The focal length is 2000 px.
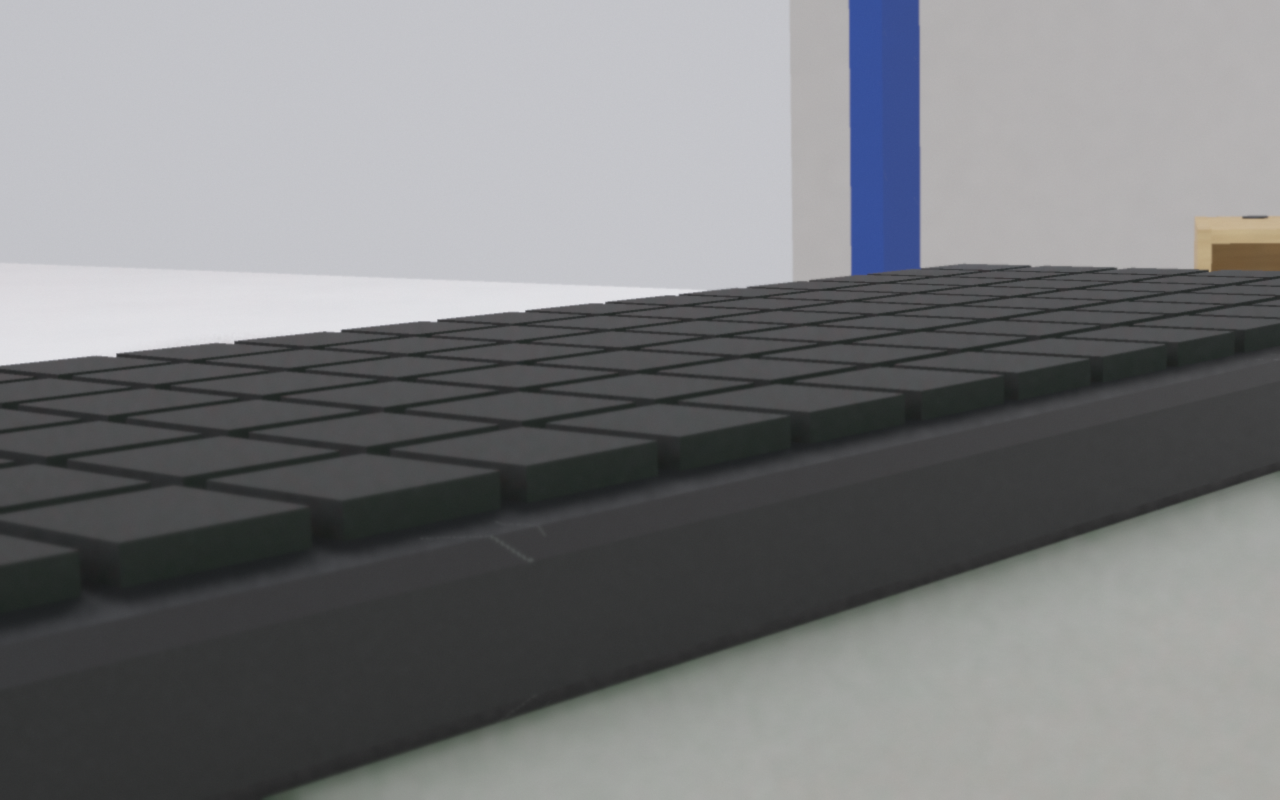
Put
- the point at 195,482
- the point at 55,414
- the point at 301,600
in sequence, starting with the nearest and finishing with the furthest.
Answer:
1. the point at 301,600
2. the point at 195,482
3. the point at 55,414

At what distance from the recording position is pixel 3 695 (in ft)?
0.372

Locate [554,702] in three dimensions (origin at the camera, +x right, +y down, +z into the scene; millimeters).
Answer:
(-6, 23, 151)

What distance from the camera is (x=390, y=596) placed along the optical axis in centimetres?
13.5

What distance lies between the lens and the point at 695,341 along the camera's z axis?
0.846 ft

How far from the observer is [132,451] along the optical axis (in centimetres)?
17.1

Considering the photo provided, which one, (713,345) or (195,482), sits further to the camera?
(713,345)

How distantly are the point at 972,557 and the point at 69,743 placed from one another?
100 millimetres

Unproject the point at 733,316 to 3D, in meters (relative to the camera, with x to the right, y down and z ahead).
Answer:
(0.014, -0.013, 0.300)

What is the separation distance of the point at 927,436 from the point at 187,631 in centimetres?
8.7

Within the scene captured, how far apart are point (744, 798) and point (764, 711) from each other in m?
0.020

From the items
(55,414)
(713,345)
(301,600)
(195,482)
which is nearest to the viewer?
(301,600)

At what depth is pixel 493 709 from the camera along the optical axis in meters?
0.144

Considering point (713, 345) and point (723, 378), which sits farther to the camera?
point (713, 345)

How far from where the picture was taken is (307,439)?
17.6cm

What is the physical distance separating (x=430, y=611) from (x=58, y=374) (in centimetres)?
11.2

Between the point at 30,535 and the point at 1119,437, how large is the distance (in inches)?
4.75

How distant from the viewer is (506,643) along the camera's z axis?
0.144 m

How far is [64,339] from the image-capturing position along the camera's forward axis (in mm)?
475

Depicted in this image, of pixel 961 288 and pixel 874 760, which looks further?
pixel 961 288

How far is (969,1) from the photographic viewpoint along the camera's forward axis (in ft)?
14.165

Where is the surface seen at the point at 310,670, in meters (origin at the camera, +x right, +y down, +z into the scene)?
(-0.022, 0.018, 0.130)

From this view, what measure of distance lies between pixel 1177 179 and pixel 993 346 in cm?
374.1
